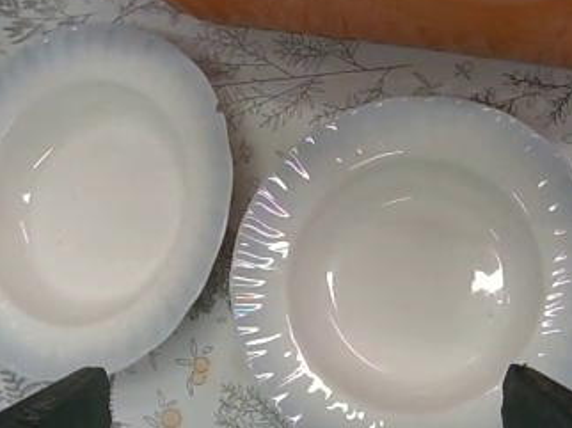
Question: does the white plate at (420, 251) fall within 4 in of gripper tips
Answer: no

